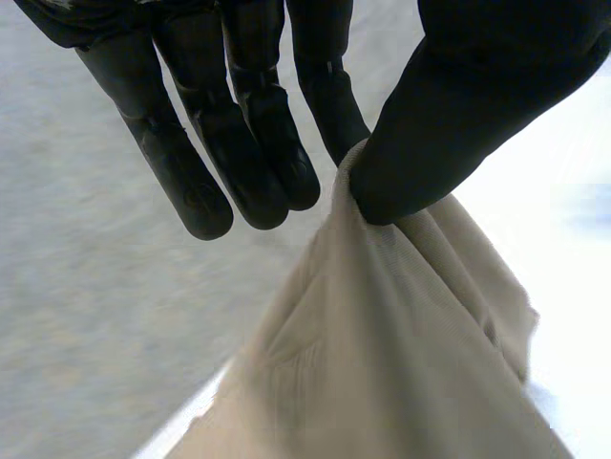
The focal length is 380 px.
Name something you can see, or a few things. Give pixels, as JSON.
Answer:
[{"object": "tan shorts", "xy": [402, 353]}]

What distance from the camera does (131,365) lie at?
534mm

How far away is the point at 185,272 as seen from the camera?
0.569 metres

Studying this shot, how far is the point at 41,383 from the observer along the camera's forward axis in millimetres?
488

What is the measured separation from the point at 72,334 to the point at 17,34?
0.400 meters

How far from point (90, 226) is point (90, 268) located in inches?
2.29

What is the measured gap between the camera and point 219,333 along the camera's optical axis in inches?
23.13

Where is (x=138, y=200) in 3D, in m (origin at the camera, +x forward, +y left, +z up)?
(0.544, 0.244, 0.047)

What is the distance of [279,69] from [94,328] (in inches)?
19.60

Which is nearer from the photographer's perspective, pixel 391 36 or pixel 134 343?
pixel 134 343

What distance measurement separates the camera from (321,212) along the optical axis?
0.670m

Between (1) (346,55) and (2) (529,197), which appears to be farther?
(1) (346,55)

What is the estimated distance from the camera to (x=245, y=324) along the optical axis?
0.606m

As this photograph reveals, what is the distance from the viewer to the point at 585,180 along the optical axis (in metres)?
0.387

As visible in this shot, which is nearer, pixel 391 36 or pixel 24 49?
pixel 24 49

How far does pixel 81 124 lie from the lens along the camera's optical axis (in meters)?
0.516

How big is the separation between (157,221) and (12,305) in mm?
206

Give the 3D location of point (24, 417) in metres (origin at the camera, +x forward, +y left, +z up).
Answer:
(0.480, 0.364, -0.238)
